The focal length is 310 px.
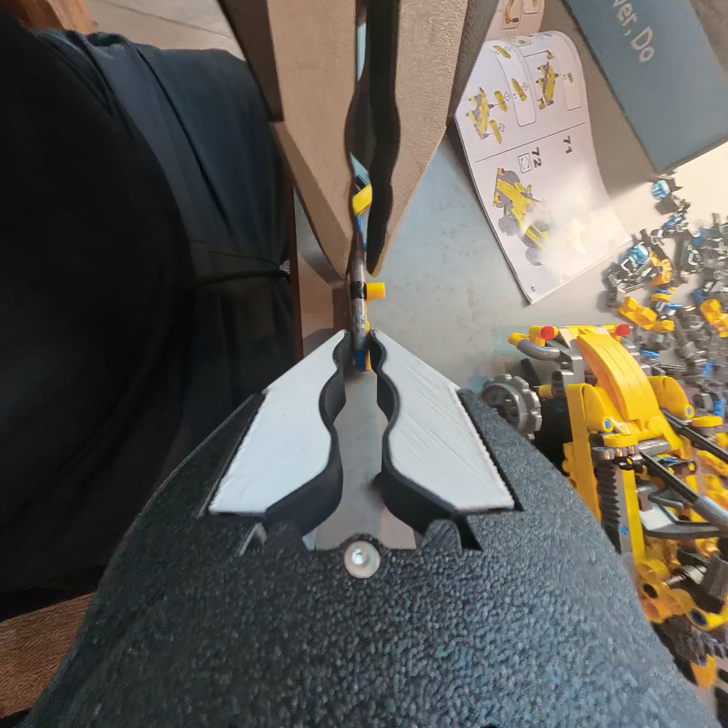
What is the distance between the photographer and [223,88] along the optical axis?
273mm

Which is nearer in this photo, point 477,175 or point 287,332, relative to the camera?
point 477,175

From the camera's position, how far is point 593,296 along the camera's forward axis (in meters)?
0.23

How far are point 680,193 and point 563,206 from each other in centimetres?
15.9

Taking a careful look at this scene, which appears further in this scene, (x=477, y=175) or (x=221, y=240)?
(x=221, y=240)

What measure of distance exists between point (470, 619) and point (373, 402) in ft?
0.41

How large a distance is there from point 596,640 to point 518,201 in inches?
9.54

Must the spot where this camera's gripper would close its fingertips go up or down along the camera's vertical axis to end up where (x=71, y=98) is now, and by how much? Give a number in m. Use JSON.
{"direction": "up", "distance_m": 0.117}

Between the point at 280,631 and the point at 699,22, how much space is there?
0.40 m

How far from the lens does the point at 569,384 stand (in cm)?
16.2

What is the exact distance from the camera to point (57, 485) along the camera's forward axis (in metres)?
0.17

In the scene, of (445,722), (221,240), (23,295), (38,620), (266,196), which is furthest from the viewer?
(38,620)

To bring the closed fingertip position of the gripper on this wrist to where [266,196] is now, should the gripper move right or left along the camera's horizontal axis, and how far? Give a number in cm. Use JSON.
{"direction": "left", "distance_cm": 9.0}

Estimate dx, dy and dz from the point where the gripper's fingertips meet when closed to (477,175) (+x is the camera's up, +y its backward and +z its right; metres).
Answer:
(0.110, -0.048, 0.075)

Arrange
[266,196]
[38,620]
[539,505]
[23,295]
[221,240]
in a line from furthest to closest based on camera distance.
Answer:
[38,620] > [266,196] > [221,240] > [23,295] > [539,505]

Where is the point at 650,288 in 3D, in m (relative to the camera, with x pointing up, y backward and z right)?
(0.063, -0.255, 0.239)

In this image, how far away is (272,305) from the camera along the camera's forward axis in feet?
0.85

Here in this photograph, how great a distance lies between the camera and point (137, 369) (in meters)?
0.18

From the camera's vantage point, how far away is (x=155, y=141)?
0.736ft

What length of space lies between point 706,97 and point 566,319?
0.654ft

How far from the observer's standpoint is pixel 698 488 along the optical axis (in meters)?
0.16

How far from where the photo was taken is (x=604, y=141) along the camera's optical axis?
0.839ft

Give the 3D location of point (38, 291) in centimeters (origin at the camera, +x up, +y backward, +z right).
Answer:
(2.9, -12.3, -13.1)

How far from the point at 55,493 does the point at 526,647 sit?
0.759 feet

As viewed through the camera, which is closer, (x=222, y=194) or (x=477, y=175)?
(x=477, y=175)

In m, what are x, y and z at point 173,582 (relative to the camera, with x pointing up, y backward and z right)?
(-0.037, -0.052, -0.033)

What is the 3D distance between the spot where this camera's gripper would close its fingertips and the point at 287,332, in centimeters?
13.0
